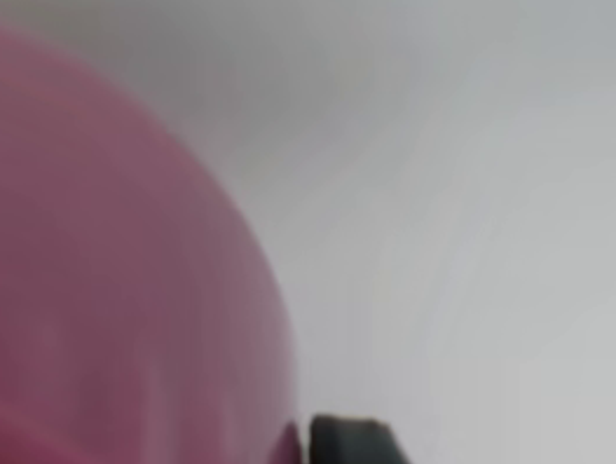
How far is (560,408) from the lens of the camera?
193 millimetres

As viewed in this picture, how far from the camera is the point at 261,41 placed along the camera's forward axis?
17.8 centimetres

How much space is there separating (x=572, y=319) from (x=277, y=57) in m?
0.053

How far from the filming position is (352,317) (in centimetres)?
18.6

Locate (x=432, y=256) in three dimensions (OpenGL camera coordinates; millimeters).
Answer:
(16, -3, -186)

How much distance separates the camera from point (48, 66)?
175 millimetres

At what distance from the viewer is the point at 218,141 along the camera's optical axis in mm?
179

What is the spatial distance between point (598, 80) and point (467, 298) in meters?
0.033

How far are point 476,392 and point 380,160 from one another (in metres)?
0.034

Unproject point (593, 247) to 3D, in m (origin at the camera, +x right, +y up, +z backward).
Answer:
(0.038, -0.002, -0.190)

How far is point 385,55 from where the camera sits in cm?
18.1

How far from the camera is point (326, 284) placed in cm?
18.5

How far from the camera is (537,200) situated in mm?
188

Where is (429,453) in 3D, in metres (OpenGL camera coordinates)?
(0.016, -0.030, -0.191)

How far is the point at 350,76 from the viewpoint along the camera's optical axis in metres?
0.181

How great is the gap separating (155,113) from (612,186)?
61 mm
